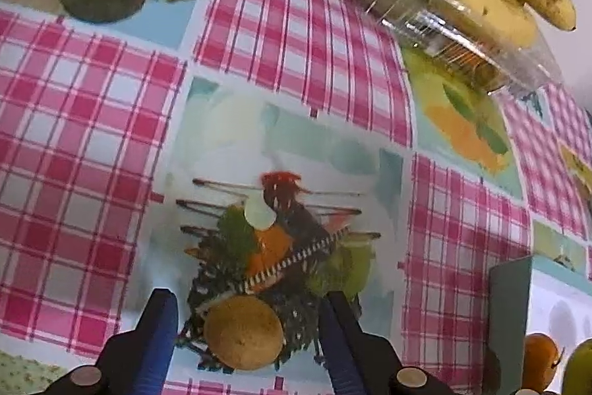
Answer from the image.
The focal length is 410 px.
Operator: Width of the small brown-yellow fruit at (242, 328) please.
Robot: 0.024 metres
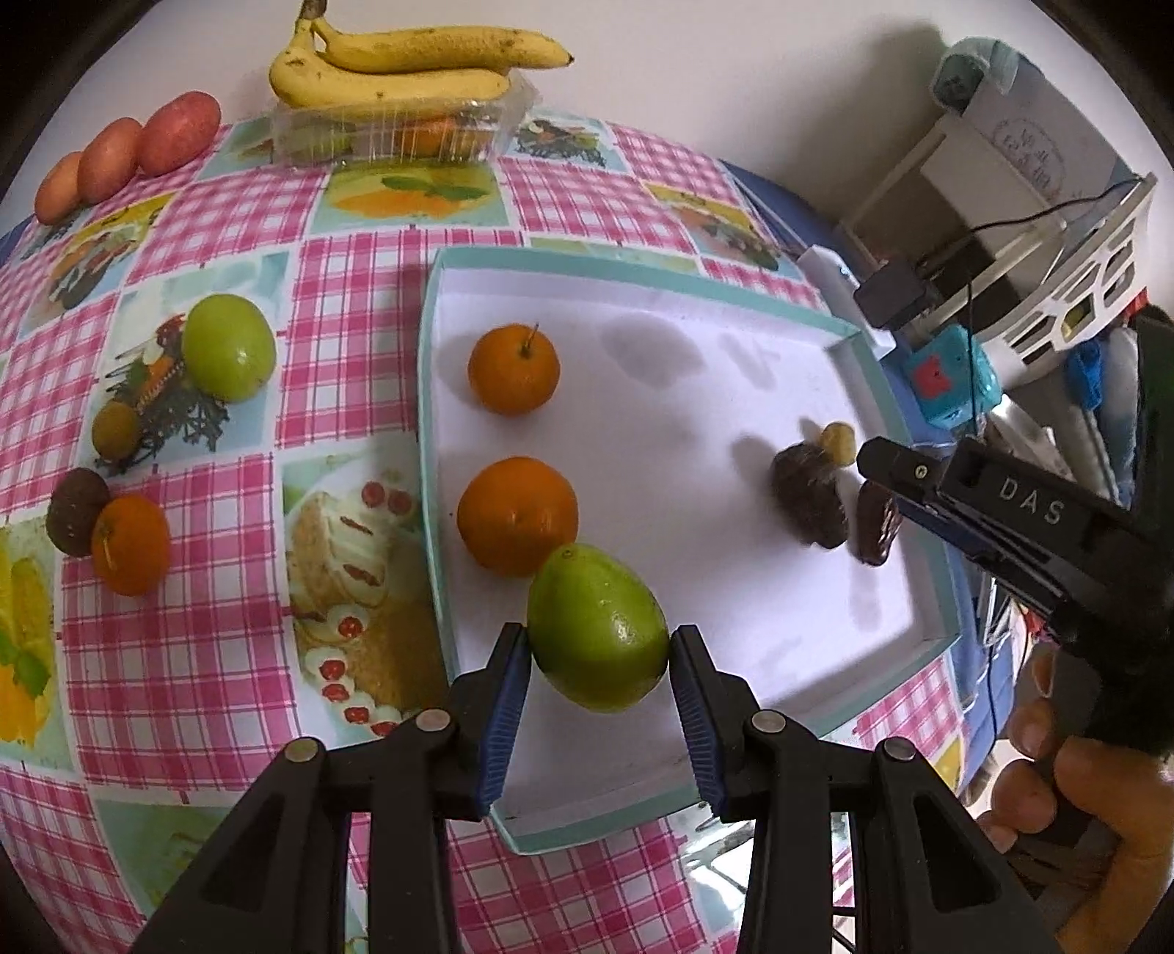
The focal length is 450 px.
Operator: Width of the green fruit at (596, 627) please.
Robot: 0.042 metres
